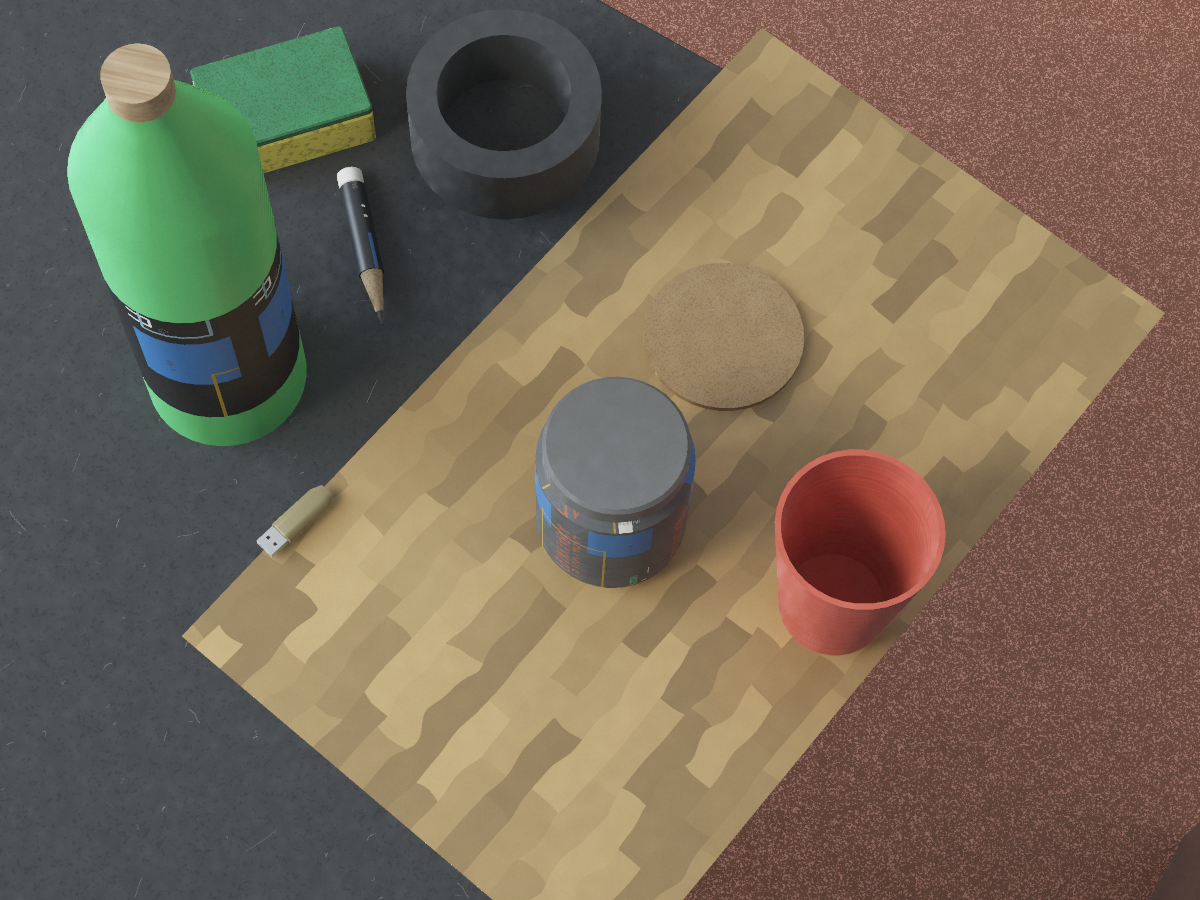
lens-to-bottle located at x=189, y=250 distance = 104 centimeters.
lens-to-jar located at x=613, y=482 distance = 113 centimeters.
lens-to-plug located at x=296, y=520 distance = 123 centimeters.
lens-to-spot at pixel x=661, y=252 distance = 130 centimeters.
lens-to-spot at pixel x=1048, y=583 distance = 207 centimeters.
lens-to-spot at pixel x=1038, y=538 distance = 209 centimeters.
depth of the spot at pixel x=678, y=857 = 117 centimeters.
